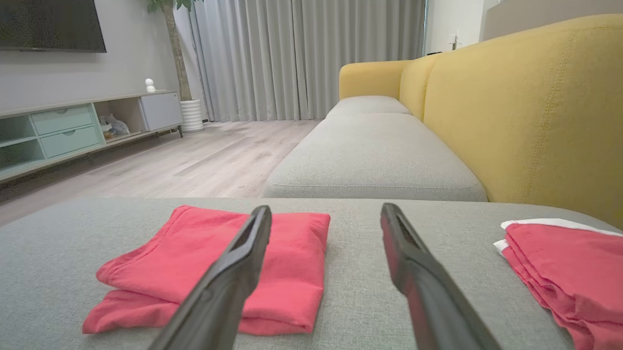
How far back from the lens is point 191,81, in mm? 3795 millimeters
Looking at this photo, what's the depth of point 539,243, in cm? 26.9 centimeters
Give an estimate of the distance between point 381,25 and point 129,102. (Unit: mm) 2759 millimeters
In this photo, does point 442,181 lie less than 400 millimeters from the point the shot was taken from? no
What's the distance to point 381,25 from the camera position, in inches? 127.3 inches
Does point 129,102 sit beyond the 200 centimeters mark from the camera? yes
